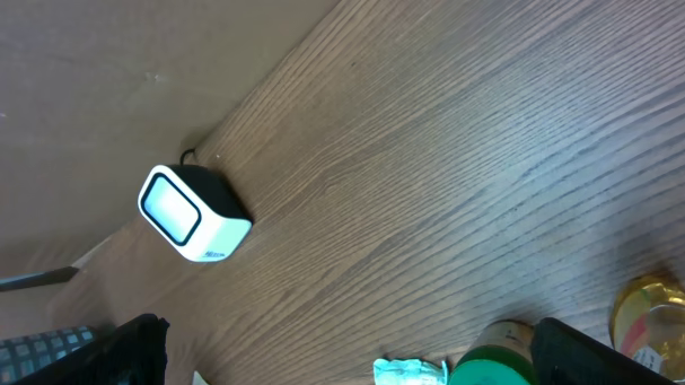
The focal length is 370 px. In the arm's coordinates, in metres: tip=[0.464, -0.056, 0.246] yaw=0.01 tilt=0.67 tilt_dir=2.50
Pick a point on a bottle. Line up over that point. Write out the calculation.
Bottle: at (660, 329)
Spot straight below the gripper: (516, 234)
Offset right in the picture ≈ 0.087 m
Offset up in the picture ≈ -0.039 m
Picture right, in the arm's axes = (cos(yaw), sin(yaw)) = (cos(0.01), sin(0.01)) = (1.000, 0.010)
Picture up, in the arm's axes = (-sin(yaw), cos(yaw)) = (-0.010, 1.000)
Move = offset right × picture right + offset up × picture up = 0.087 × (1.000, 0.010) + (-0.039) × (-0.010, 1.000) = (0.087, -0.038) m
Goal = tip + move = (0.464, -0.056) + (0.087, -0.038) = (0.551, -0.094) m
Length of the move = √(0.087² + (-0.038)²) = 0.095 m
Already lined up (within 0.02 m)? 0.095 ≥ 0.02, so no
